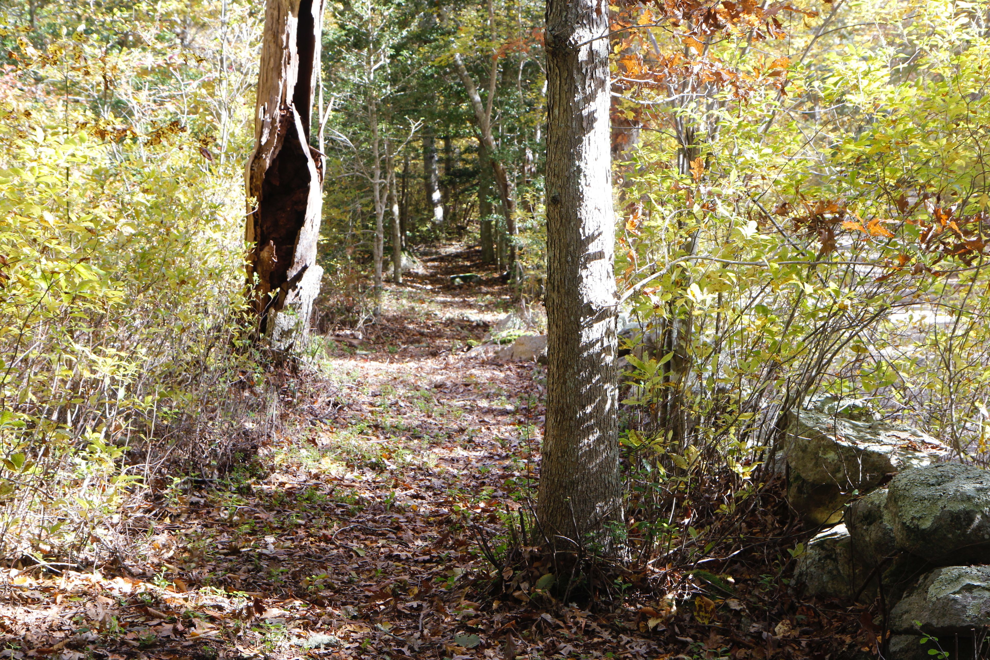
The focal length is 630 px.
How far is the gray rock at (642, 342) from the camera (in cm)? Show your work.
Endpoints: (618, 334), (660, 334)
Physical size ≈ 31.7 cm
Size in the image = 660 − 618 = 42 px
Depth = focal length × physical size / size in the image = 630 × 31.7 / 42 = 475.5 cm
